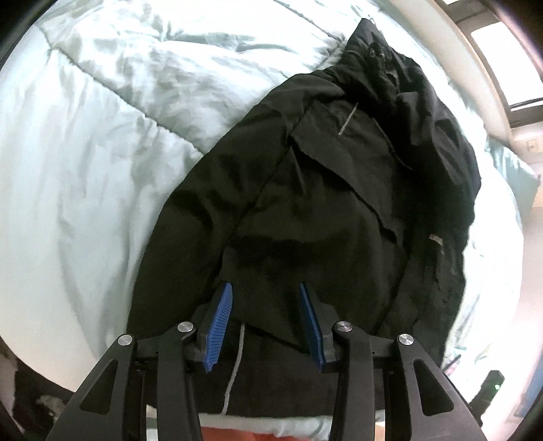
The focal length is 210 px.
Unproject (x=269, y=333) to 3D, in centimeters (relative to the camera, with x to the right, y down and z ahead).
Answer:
(0.2, 7.8, 14.4)

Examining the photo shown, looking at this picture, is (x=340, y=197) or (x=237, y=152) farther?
(x=340, y=197)

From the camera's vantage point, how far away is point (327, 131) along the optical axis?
0.593ft

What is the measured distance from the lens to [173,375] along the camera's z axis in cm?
4.7

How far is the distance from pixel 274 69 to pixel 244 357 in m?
0.280

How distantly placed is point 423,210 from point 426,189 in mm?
32

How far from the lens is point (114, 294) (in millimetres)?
119

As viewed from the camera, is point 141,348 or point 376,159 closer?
point 141,348

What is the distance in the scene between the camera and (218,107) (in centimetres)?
15.5

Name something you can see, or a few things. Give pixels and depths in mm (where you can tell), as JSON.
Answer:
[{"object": "window", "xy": [509, 68]}, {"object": "grey reflective strip", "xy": [236, 366], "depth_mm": 135}, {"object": "pale blue quilt", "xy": [102, 136], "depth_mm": 124}, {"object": "large black jacket", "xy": [322, 204], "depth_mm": 166}]

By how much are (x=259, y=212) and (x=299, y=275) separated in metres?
0.056

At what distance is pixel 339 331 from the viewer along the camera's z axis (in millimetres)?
69

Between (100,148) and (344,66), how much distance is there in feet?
0.965

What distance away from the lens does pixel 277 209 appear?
15.6 cm

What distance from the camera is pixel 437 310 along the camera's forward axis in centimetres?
26.1

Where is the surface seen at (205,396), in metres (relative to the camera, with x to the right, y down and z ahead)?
(-0.049, 0.130, 0.121)

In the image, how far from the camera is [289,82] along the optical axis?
16.9cm

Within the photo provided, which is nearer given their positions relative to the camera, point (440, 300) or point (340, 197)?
point (340, 197)
